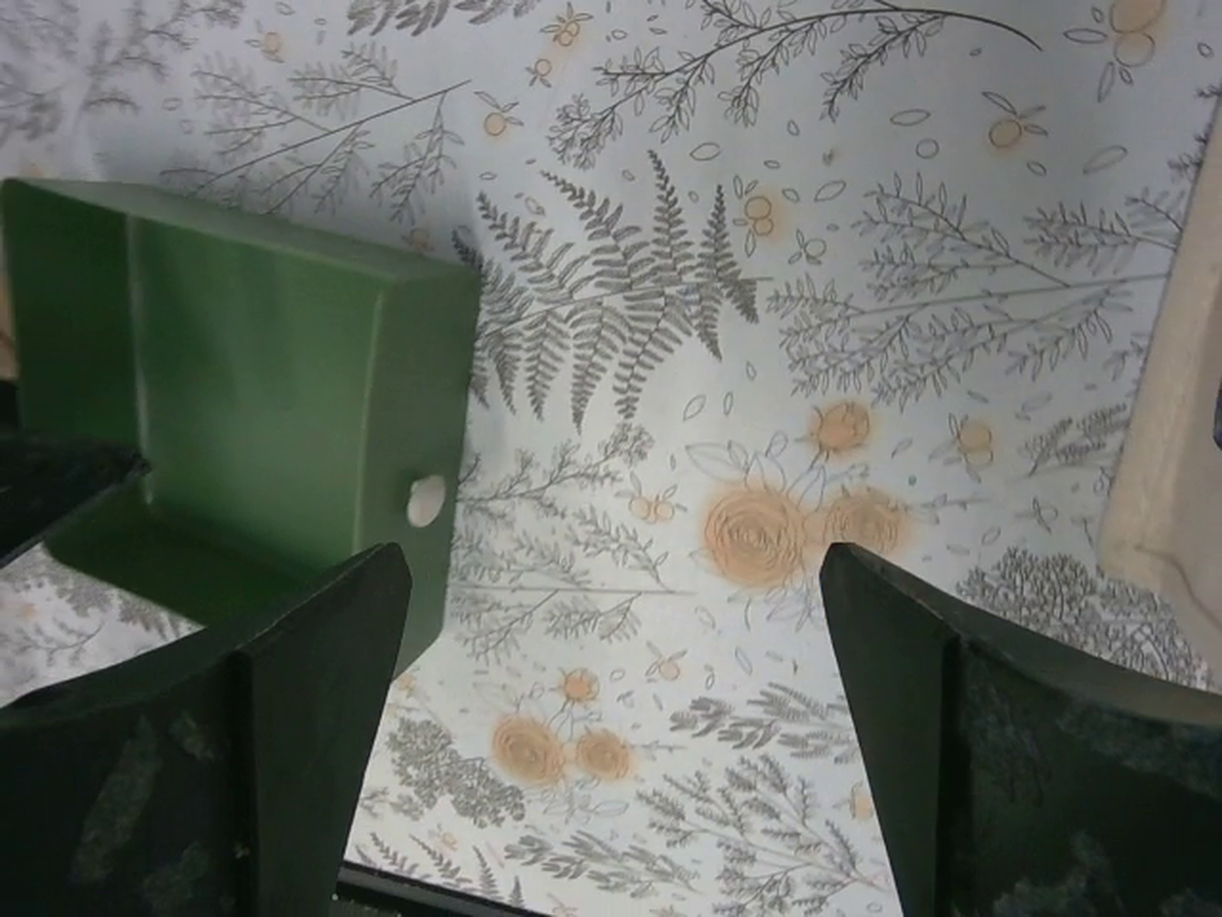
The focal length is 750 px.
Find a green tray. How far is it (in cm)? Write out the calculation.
Location: (281, 363)
Opposite edges: (175, 611), (263, 217)
Apparent size = sqrt((263 - 175)^2 + (611 - 217)^2) = 404 px
Physical size ≈ 18.9 cm
Distance = focal length * physical size / apparent size = 750 * 18.9 / 404 = 35.1 cm
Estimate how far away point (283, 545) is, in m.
0.387
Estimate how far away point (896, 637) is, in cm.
11.2
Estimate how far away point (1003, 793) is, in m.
0.081
